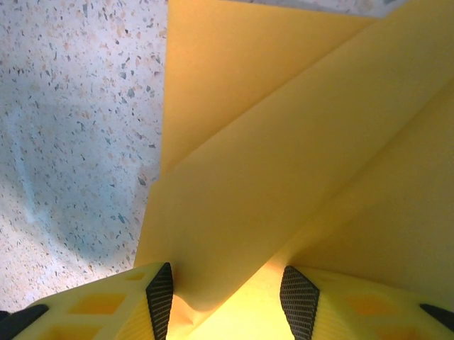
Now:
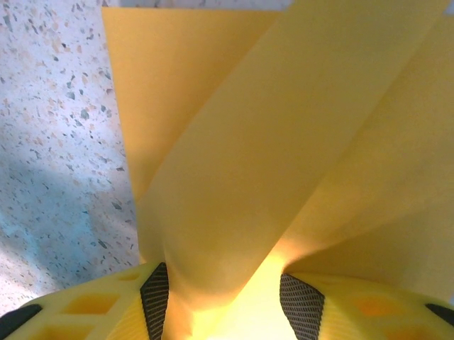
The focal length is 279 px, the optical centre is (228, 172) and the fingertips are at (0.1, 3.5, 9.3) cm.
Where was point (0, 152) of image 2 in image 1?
[51, 122]
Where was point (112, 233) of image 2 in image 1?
[132, 208]
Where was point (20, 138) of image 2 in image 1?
[71, 110]
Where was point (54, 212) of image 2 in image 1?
[84, 182]
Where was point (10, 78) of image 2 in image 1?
[75, 56]
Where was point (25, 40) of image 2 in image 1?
[95, 25]
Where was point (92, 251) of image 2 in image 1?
[110, 224]
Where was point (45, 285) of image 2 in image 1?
[60, 256]
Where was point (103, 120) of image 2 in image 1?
[146, 99]
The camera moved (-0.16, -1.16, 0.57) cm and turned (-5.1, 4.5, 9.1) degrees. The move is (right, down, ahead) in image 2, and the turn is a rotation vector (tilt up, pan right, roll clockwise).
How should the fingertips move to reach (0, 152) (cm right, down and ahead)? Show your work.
In image 1: (51, 122)
Lens distortion: small
Corrected for the turn = (51, 122) rotated by (5.1, -4.5, -9.1) degrees = (7, 125)
Shift in y = 125 - 152 = -27 px
Pixels from centre = 125 - 172 = -47 px
Depth = (focal length * move down - pixels from centre * move ahead) / shift = (279 * (-1.16) - (-47) * 0.57) / (-27) = (-323.64 - (-26.79)) / (-27) = -296.85 / (-27) = 11.0 cm
Right of the camera = (x - centre x) * depth / focal length = (0 - 228) * 11.0 / 279 = -9.0 cm
Down from the camera = (y - centre y) * depth / focal length = (152 - 172) * 11.0 / 279 = -0.8 cm
Offset = (right, down, depth) - fingertips = (-9.0, -0.8, 11.0) - (0.1, 3.5, 9.3) = (-9.1, -4.3, 1.7) cm
Is that point where the fingertips would close? no
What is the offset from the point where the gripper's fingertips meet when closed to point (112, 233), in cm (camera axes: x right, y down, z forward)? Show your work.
In image 1: (132, 208)
Lens distortion: small
Corrected for the turn = (132, 208) rotated by (5.1, -4.5, -9.1) degrees = (113, 200)
Shift in y = 200 - 233 = -33 px
Pixels from centre = 200 - 172 = 28 px
Depth = (focal length * move down - pixels from centre * move ahead) / shift = (279 * (-1.16) - 28 * 0.57) / (-33) = (-323.64 - 15.96) / (-33) = -339.6 / (-33) = 10.3 cm
Right of the camera = (x - centre x) * depth / focal length = (112 - 228) * 10.3 / 279 = -4.3 cm
Down from the camera = (y - centre y) * depth / focal length = (233 - 172) * 10.3 / 279 = 2.3 cm
Offset = (right, down, depth) - fingertips = (-4.3, 2.3, 10.3) - (0.1, 3.5, 9.3) = (-4.4, -1.2, 1.0) cm
Is that point where the fingertips would close? maybe
